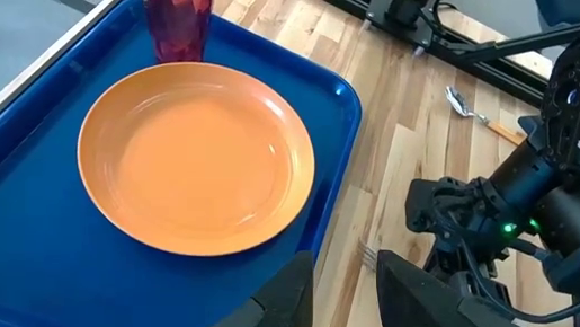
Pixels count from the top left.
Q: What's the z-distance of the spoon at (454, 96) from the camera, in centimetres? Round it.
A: 63
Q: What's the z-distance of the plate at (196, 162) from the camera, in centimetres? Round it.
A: 42
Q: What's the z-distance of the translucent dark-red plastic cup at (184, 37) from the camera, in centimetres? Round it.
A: 44
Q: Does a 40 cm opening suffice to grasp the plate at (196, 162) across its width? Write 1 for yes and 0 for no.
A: 1
